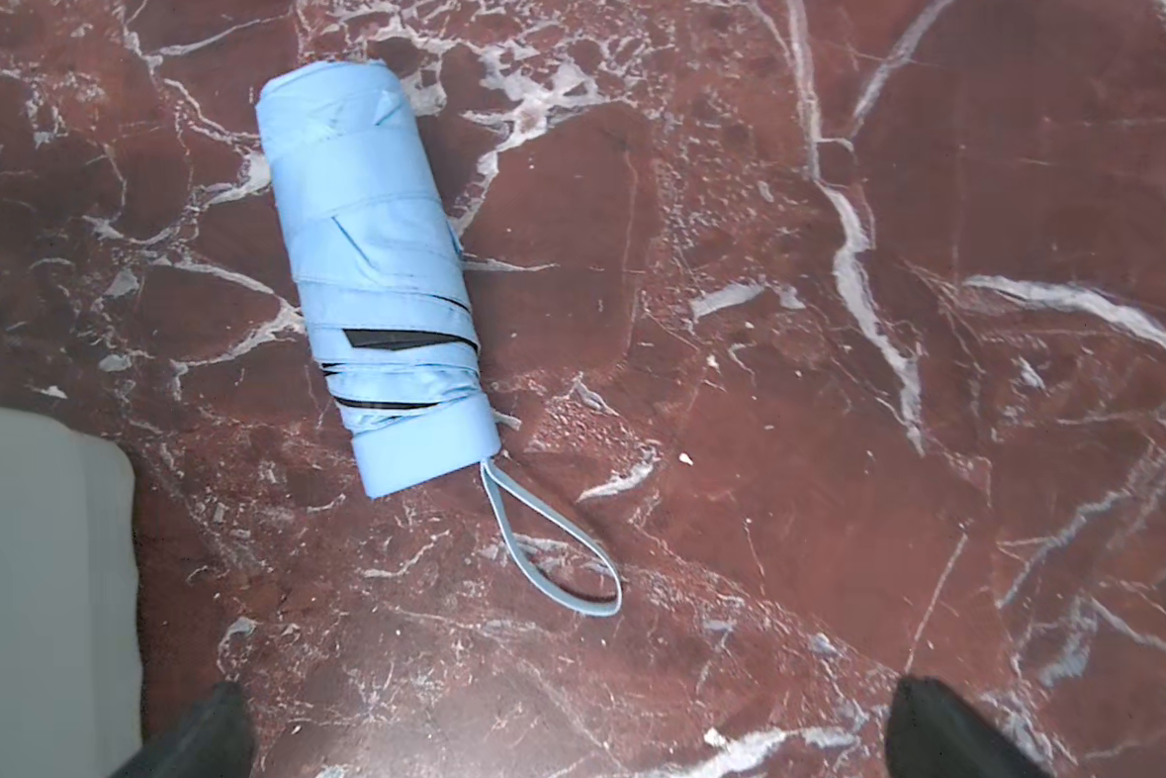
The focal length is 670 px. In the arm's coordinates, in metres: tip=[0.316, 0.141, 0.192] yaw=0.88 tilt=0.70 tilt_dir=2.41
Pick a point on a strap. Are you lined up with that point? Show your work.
Strap: at (601, 608)
Spot straight below the gripper: (562, 578)
Offset right in the picture: about 0.016 m
Offset up in the picture: about -0.010 m
Picture right, in the arm's axes = (cos(yaw), sin(yaw)) = (cos(0.88), sin(0.88)) = (0.637, 0.771)
Picture up, in the arm's axes = (-sin(yaw), cos(yaw)) = (-0.771, 0.637)
Move = offset right * picture right + offset up * picture up = 0.016 * (0.637, 0.771) + (-0.010) * (-0.771, 0.637) = (0.018, 0.006) m
New position = tip + move = (0.316, 0.141) + (0.018, 0.006) = (0.334, 0.147) m
Length of the move = sqrt(0.018^2 + 0.006^2) = 0.019 m
Lined up (within 0.02 m)? 0.019 < 0.02, so yes
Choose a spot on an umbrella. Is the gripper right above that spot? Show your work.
Umbrella: at (370, 237)
Spot straight below the gripper: (562, 578)
Offset right in the picture: about -0.074 m
Offset up in the picture: about 0.116 m
Picture right, in the arm's axes = (cos(yaw), sin(yaw)) = (cos(0.88), sin(0.88)) = (0.637, 0.771)
Picture up, in the arm's axes = (-sin(yaw), cos(yaw)) = (-0.771, 0.637)
Move = offset right * picture right + offset up * picture up = -0.074 * (0.637, 0.771) + 0.116 * (-0.771, 0.637) = (-0.137, 0.017) m
New position = tip + move = (0.316, 0.141) + (-0.137, 0.017) = (0.179, 0.158) m
Length of the move = sqrt((-0.137)^2 + 0.017^2) = 0.138 m
Lined up (within 0.02 m)? 0.138 >= 0.02, so no
